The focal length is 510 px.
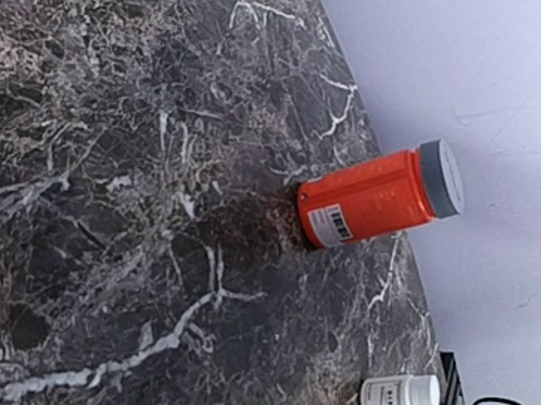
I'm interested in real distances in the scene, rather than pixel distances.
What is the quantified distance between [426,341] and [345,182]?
1.121ft

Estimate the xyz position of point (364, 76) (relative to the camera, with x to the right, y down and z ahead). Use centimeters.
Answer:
(12.6, -16.5, 65.8)

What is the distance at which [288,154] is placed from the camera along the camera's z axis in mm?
373

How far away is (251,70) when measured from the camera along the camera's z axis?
35.9cm

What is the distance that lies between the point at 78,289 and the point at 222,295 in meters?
0.093

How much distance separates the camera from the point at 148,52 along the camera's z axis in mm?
260

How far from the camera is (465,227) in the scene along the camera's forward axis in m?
0.660

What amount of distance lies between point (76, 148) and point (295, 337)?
0.185 meters

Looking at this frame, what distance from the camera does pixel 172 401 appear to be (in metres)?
0.210

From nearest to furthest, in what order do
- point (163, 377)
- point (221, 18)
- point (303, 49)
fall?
point (163, 377) < point (221, 18) < point (303, 49)

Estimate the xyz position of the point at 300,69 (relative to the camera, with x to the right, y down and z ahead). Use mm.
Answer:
(28, -118, 446)

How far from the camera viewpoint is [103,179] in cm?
20.9

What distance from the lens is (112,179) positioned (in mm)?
214

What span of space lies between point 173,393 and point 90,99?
13.7 cm

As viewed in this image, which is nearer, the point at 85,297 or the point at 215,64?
the point at 85,297

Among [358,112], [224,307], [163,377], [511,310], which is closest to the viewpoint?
[163,377]

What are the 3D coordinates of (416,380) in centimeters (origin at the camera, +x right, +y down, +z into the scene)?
(11.6, 13.4, 36.8)

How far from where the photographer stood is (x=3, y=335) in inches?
5.88

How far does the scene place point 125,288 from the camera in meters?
0.205

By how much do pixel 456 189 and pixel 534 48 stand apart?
35.2 centimetres

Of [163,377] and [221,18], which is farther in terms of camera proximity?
[221,18]

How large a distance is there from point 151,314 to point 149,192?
57 millimetres

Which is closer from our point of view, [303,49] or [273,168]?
[273,168]
